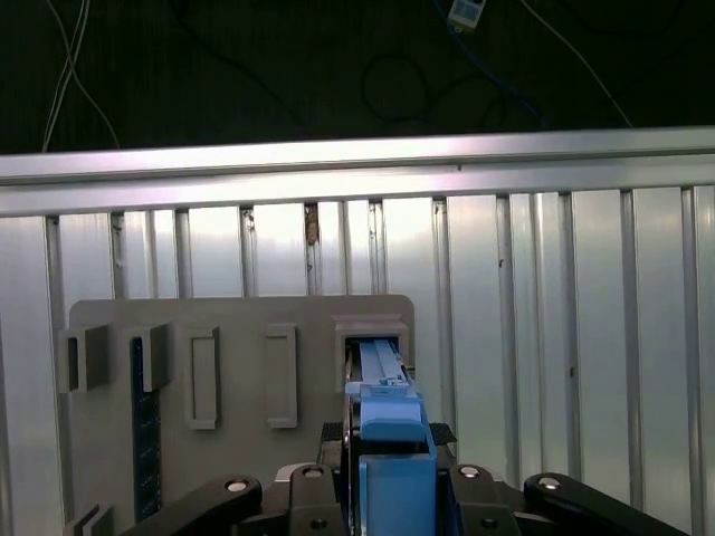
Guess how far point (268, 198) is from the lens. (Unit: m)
0.274m
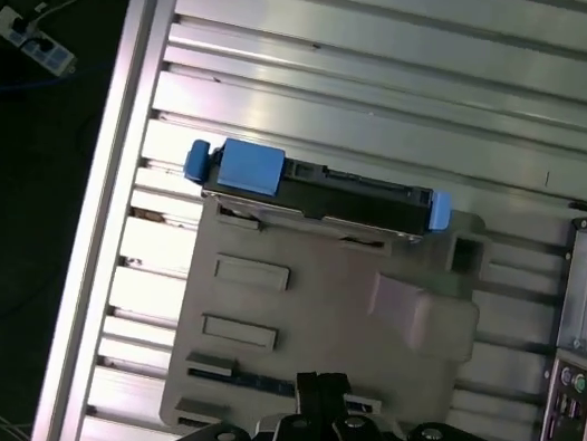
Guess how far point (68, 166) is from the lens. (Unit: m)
1.179m
